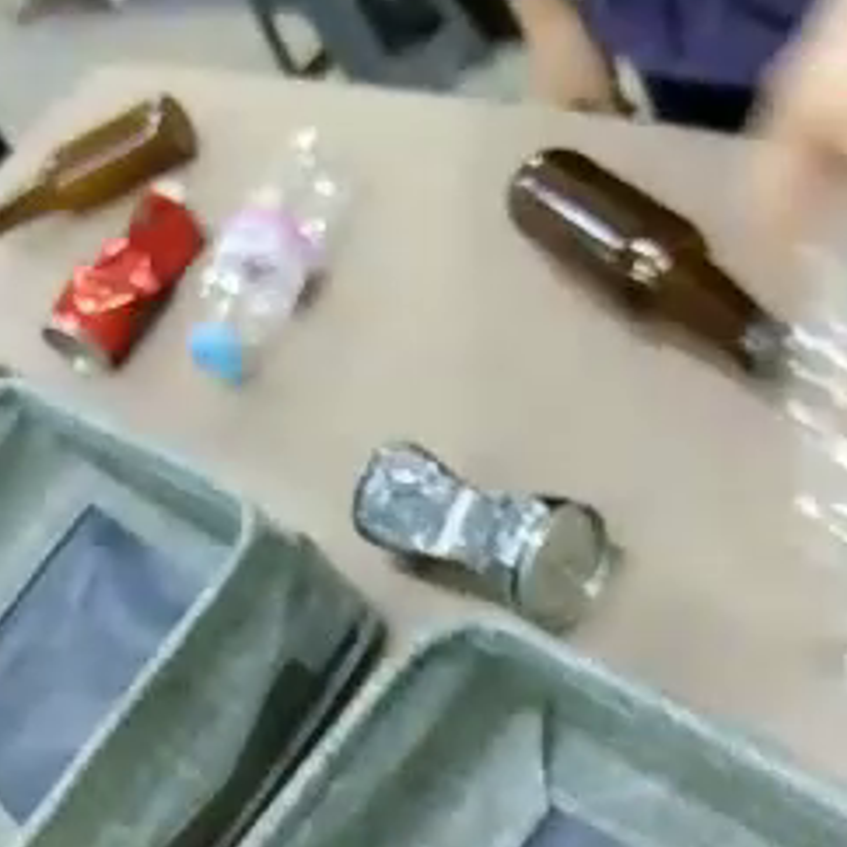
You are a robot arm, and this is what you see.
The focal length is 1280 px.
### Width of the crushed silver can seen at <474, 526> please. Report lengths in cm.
~4.1 cm

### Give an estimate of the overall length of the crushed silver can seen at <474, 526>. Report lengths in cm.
~11.4 cm

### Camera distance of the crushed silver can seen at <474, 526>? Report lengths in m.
~0.508 m

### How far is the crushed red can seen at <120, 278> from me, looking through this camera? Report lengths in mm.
~772 mm

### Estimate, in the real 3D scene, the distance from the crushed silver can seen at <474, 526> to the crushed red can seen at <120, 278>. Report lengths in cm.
~36.5 cm

